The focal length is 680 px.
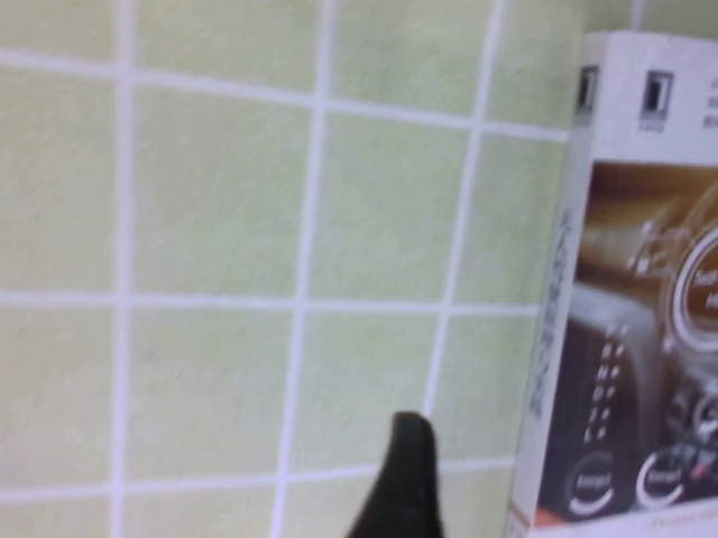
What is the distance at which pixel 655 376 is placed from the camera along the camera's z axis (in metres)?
0.209

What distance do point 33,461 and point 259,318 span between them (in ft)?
0.199

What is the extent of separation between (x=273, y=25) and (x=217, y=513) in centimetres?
12.2

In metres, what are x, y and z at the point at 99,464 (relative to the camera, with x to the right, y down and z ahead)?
(-0.060, 0.045, 0.163)

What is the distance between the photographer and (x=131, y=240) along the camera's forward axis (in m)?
0.151

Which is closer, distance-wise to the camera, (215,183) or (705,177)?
(215,183)

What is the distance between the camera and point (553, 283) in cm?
19.2

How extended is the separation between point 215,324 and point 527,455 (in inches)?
4.16

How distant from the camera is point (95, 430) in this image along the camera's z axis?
0.527 ft

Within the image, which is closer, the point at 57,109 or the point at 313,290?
the point at 57,109

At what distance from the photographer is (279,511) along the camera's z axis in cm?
18.4

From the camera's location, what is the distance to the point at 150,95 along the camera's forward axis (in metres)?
0.143

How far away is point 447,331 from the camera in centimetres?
18.5

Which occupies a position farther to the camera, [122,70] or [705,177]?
[705,177]

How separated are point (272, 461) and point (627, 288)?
0.111 metres

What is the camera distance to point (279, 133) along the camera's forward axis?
0.154 meters

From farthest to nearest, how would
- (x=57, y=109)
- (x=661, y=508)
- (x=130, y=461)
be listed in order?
(x=661, y=508) > (x=130, y=461) > (x=57, y=109)

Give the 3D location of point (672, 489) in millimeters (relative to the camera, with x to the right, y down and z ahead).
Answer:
(108, 71, 229)

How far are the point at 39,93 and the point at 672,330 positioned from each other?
0.181 meters

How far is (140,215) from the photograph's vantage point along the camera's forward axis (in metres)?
0.150

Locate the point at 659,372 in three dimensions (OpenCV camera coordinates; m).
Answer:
(0.095, 0.029, 0.209)

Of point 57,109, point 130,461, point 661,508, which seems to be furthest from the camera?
point 661,508
